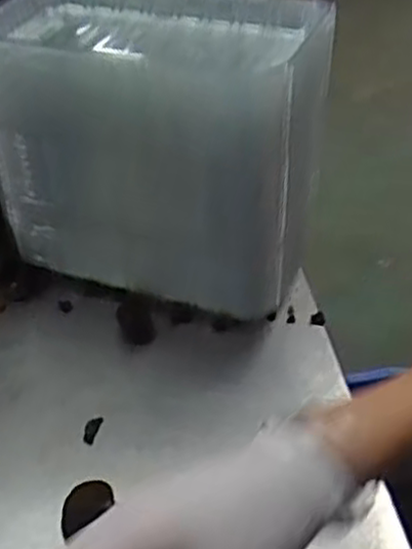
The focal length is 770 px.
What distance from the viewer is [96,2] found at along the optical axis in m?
0.644

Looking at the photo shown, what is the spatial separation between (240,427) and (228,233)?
14.3 cm

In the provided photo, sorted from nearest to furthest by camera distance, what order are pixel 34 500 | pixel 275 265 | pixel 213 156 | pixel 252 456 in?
1. pixel 252 456
2. pixel 34 500
3. pixel 213 156
4. pixel 275 265

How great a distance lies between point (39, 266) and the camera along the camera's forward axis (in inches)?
25.59

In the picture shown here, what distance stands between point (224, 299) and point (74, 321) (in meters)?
0.123

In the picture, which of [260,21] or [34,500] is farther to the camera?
[260,21]

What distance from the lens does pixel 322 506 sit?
1.055 ft

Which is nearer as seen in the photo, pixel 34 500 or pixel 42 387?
pixel 34 500

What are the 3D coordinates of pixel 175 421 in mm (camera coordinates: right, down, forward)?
(-21, 102, 531)

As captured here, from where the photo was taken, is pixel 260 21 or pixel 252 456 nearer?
pixel 252 456

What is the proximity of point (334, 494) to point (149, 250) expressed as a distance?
1.050 ft

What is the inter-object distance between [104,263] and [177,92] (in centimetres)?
17.6

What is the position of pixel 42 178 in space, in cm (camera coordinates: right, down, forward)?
(-12.4, -7.3, 59.3)

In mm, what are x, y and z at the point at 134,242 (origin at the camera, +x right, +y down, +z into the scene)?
(-56, -24, 605)

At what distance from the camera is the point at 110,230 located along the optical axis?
60.3cm

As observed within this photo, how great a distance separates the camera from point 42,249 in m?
0.639

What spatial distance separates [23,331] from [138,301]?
0.318ft

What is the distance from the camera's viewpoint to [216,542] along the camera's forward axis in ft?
1.019

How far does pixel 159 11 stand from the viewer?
2.066 feet

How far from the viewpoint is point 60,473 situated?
0.493m

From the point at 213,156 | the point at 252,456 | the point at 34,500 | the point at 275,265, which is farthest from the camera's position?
the point at 275,265

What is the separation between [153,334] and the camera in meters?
0.615
